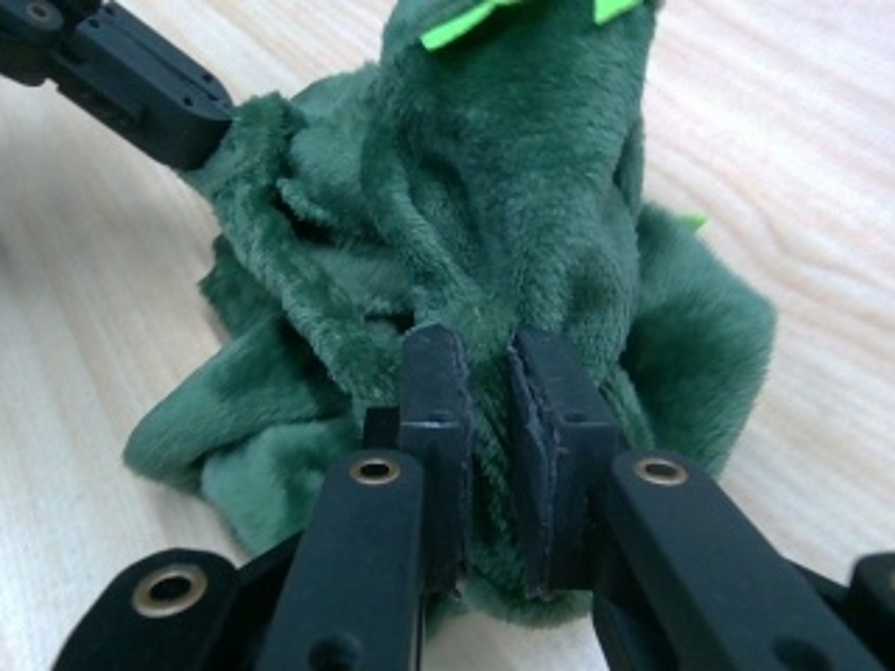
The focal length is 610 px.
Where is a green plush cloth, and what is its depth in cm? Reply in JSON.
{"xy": [420, 191], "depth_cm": 12.7}
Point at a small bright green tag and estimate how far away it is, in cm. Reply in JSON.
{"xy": [454, 29], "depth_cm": 11.7}
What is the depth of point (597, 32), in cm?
10.5
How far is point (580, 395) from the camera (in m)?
0.08
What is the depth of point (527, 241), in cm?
10.4
